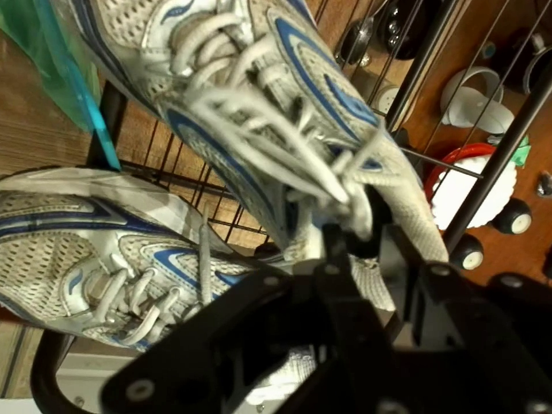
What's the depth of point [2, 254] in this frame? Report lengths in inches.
Roughly 8.5 in from the viewpoint.

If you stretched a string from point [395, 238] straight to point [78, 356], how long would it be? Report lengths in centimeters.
Roughly 183.5 cm in a straight line.

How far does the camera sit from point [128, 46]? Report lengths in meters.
I'd estimate 0.184 m.

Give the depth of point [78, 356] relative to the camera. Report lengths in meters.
Somewhere near 1.686 m.

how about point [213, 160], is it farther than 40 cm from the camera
Nope

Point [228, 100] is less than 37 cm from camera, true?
Yep

